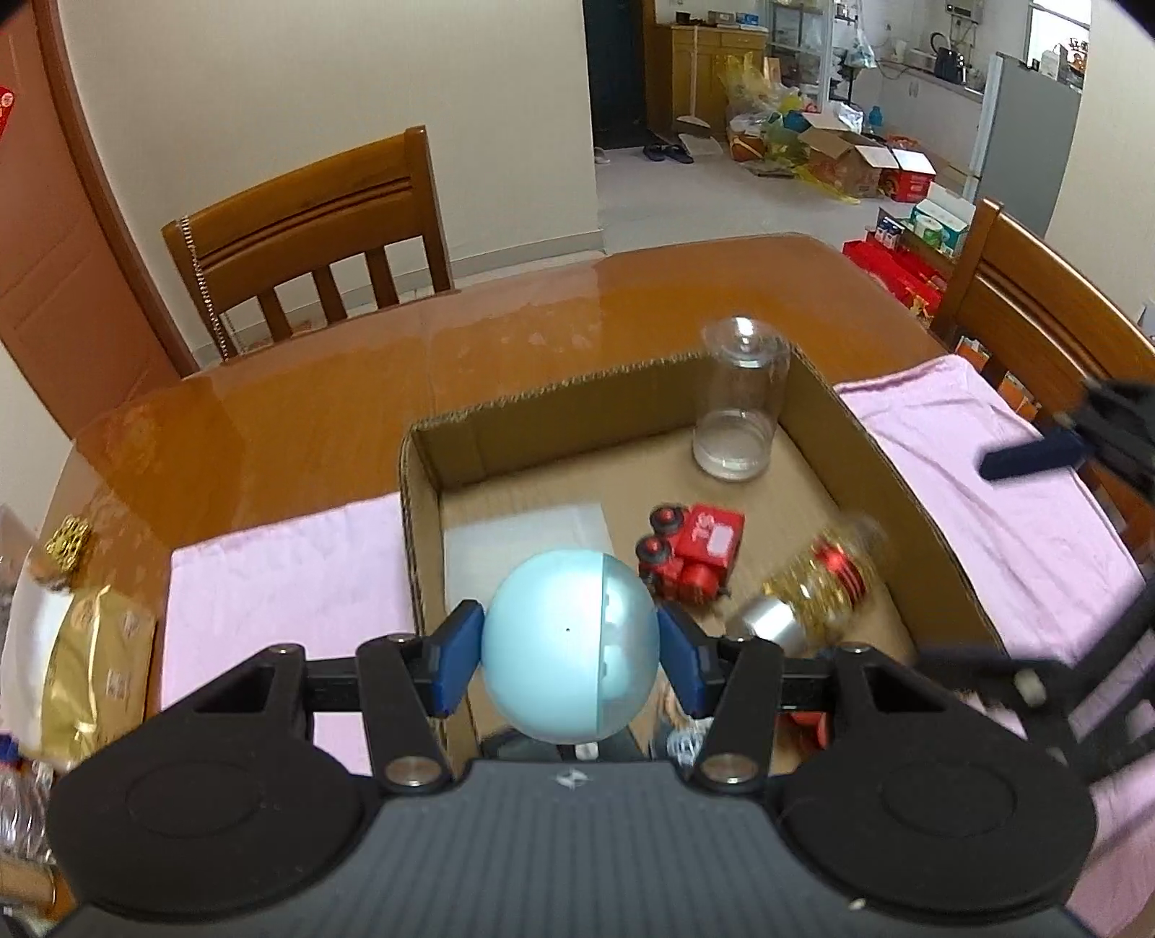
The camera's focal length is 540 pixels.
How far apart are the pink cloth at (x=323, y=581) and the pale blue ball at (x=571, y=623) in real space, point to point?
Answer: It's about 0.247 meters.
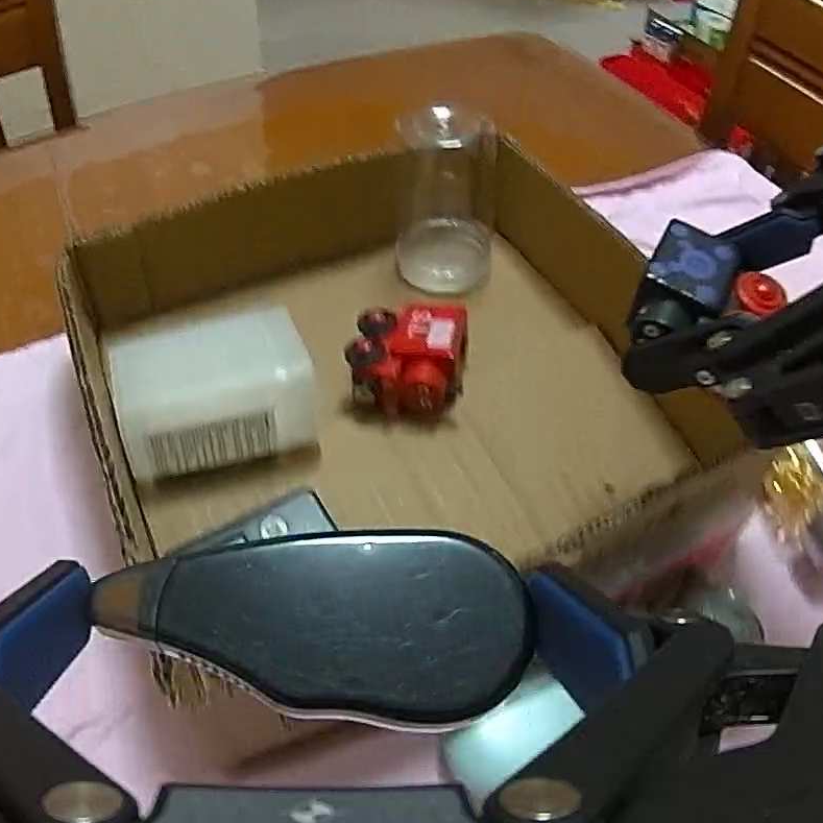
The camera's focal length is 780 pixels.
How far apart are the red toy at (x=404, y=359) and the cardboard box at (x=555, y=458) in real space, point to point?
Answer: It's about 0.080 meters.
